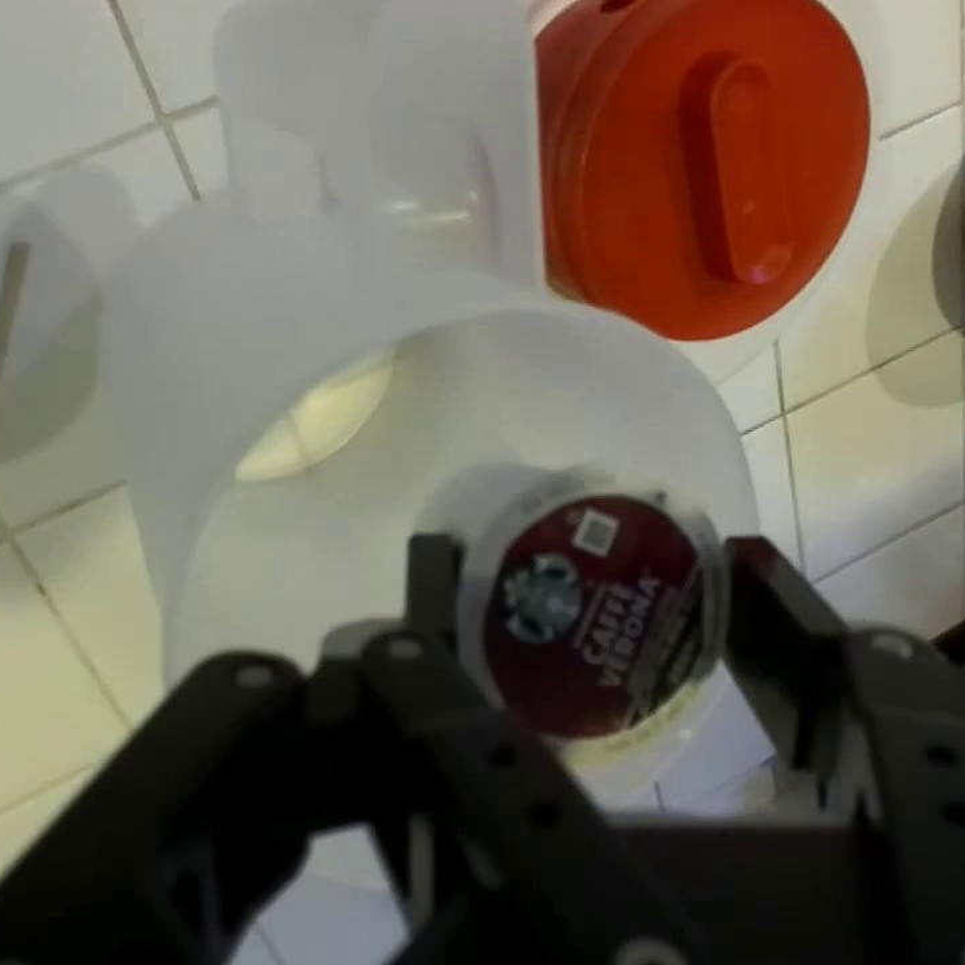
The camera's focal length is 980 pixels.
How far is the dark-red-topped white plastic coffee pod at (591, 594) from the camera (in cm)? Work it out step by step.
Real span ≈ 4.3 cm
Edges: (591, 477), (591, 740)
Span in pixels = 740 - 477 = 263 px
Depth = focal length * real span / span in pixels = 980 * 4.3 / 263 = 16.0 cm
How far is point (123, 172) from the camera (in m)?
0.33
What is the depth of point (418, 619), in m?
0.14
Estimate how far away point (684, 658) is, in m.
0.16
